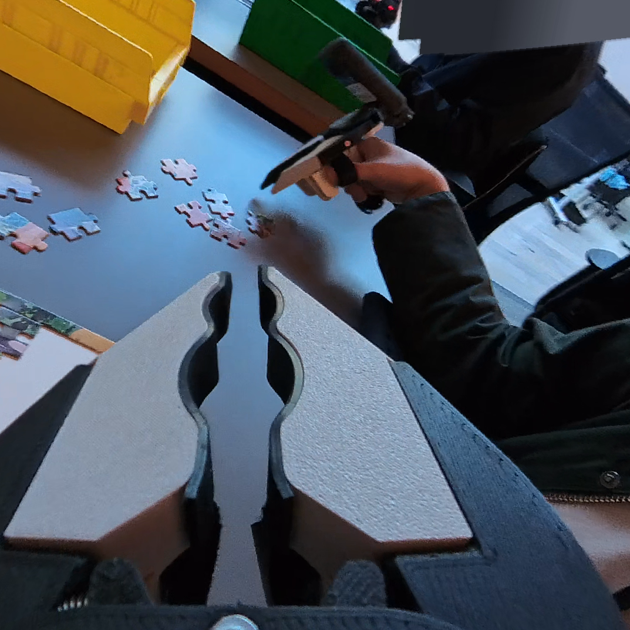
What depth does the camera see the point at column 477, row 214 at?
around 136.6 cm
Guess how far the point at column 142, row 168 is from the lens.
around 49.8 cm
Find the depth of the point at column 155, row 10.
around 58.5 cm
